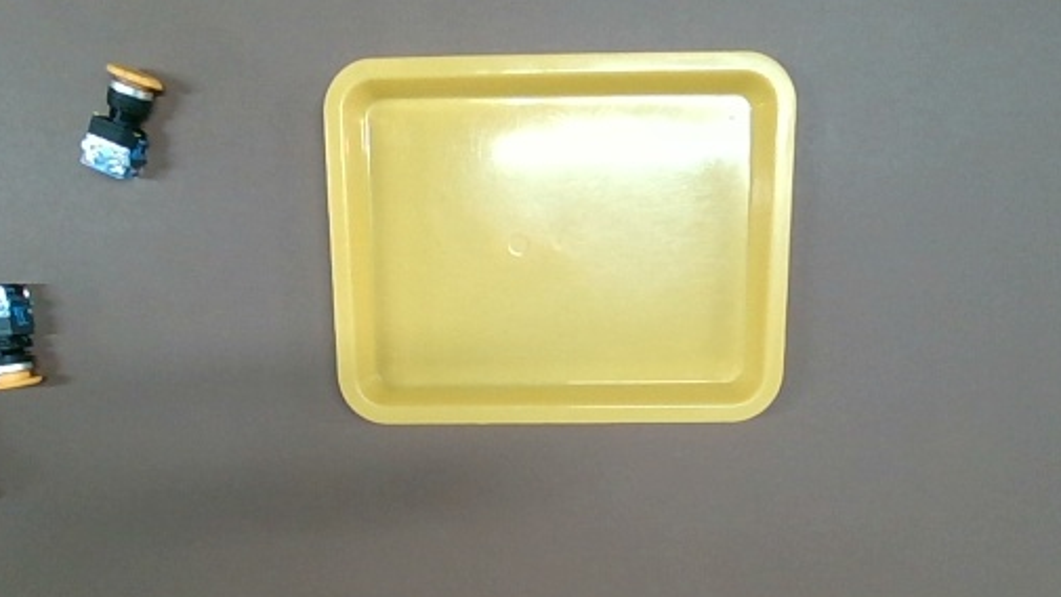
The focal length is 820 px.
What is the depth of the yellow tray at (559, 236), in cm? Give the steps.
Physical span ≈ 33.4 cm
Edges: (330, 241), (788, 235)
Span in the image = sqrt((788 - 330)^2 + (241 - 235)^2) = 458 px
Depth = focal length * physical span / span in the image = 820 * 33.4 / 458 = 59.8 cm
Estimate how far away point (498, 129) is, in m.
0.602
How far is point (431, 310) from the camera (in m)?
0.630
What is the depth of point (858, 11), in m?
0.576
